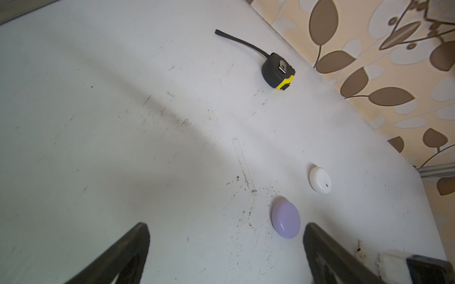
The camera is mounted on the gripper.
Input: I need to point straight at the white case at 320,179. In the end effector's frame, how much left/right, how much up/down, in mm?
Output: right 180, then down 111
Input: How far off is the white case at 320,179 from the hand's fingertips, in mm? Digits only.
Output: 277
